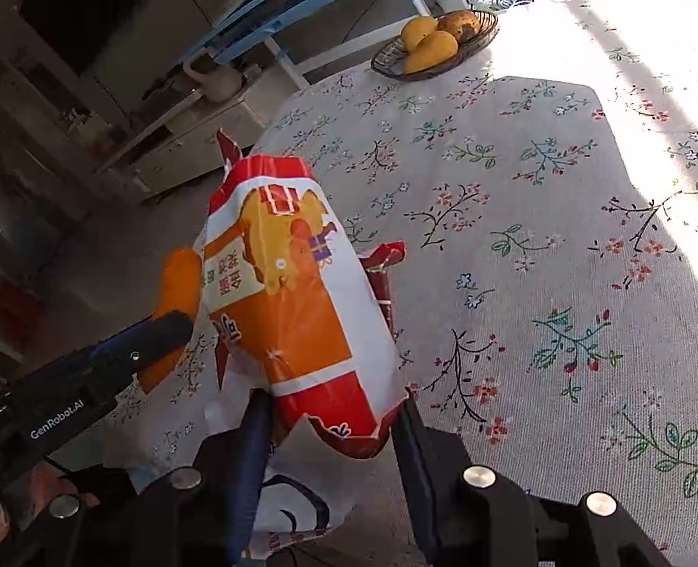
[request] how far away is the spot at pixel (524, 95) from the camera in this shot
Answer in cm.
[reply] Estimated at 26.4 cm.
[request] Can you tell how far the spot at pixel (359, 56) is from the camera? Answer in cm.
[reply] Roughly 139.0 cm.
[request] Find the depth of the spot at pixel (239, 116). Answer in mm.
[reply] The depth is 1437 mm.
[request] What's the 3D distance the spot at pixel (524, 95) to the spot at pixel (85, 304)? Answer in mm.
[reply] Straight line: 2519 mm.
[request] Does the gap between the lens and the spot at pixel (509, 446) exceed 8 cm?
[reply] Yes
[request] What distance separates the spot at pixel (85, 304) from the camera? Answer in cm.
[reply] It's about 208.9 cm away.
